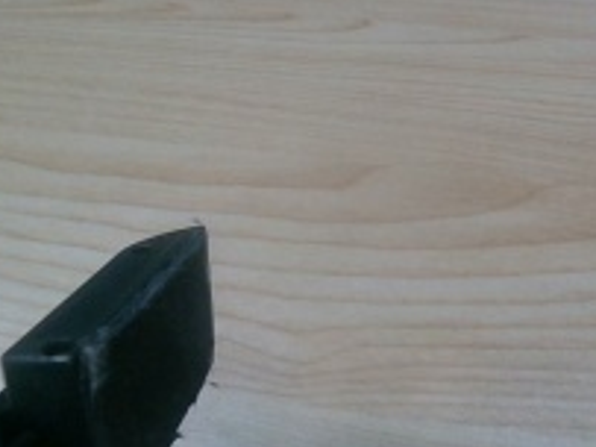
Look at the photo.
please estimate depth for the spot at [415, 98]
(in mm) Along the camera's viewing axis, the spot at [415, 98] is 228 millimeters out.
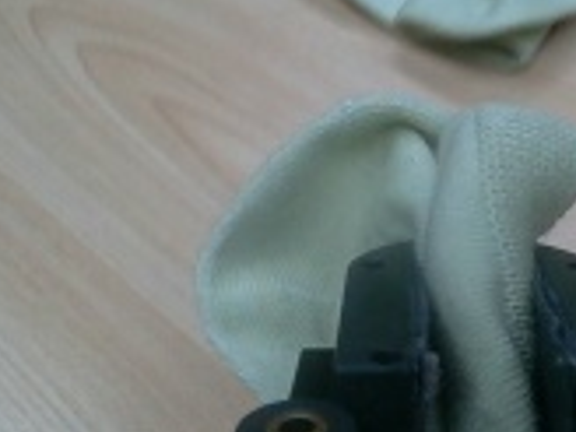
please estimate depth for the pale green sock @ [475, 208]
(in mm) Along the camera's viewing axis, the pale green sock @ [475, 208] is 94 millimeters out.
